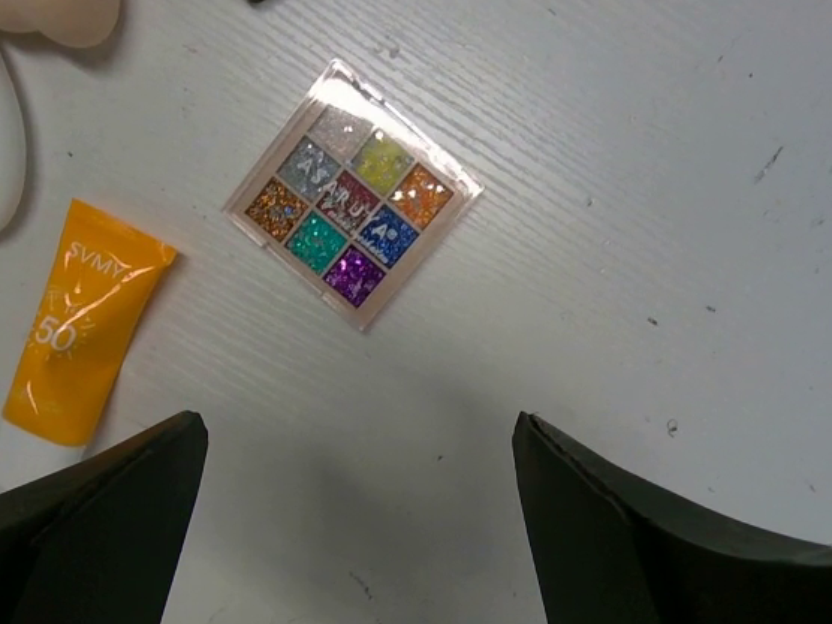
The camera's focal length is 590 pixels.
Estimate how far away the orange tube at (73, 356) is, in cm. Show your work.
Real size ≈ 3.6 cm
Edge pixels: (29, 336), (118, 377)
Apparent size = √((118 - 29)² + (377 - 336)²) = 98 px
Distance = focal length · real size / apparent size = 590 · 3.6 / 98 = 21.7 cm
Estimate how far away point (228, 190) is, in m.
0.23
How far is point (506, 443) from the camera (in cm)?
23.7
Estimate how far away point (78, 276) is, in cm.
21.7
